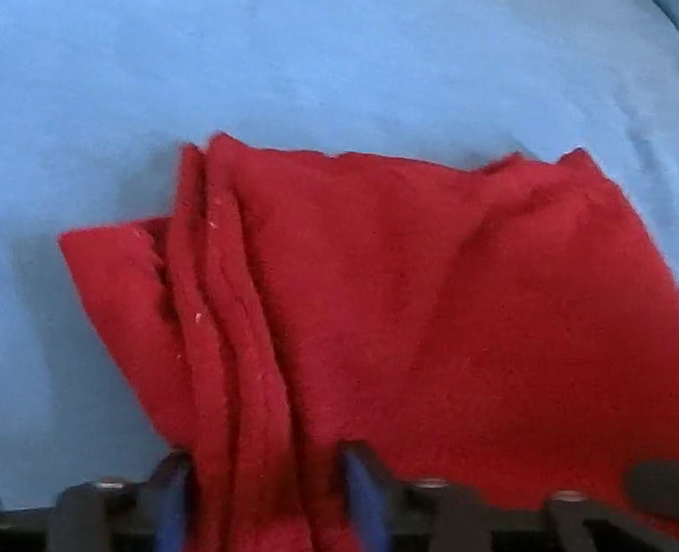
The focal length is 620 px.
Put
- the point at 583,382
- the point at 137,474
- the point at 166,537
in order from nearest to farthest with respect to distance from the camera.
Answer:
1. the point at 166,537
2. the point at 137,474
3. the point at 583,382

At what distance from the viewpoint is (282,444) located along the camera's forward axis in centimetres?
15.3

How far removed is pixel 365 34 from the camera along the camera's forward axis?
340mm

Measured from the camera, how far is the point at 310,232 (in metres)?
0.195

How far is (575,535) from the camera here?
8.2 cm

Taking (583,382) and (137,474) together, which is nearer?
(137,474)

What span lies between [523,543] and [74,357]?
141mm

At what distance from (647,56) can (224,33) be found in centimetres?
40.4

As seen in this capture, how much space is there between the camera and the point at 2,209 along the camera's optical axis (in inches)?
7.63

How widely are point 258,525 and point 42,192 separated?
0.142 m

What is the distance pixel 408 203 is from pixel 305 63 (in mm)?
128

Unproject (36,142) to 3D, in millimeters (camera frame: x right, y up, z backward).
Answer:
(-116, 54, -216)

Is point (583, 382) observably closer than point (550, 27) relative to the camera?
Yes

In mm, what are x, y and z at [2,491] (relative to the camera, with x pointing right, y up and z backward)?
(-92, -59, -144)

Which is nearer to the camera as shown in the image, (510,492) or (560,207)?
(510,492)

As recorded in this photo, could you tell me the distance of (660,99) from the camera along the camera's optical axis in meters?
0.447

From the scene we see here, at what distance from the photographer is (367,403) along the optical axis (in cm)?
16.9

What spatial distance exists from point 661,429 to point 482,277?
0.082m

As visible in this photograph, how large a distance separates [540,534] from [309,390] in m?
0.086

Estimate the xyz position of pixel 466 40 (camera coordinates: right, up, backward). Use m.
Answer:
(0.086, 0.155, -0.380)

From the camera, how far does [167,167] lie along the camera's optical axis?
23.1 cm

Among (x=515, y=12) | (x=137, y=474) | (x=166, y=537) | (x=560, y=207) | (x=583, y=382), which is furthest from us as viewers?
(x=515, y=12)

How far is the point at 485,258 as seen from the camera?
0.212m
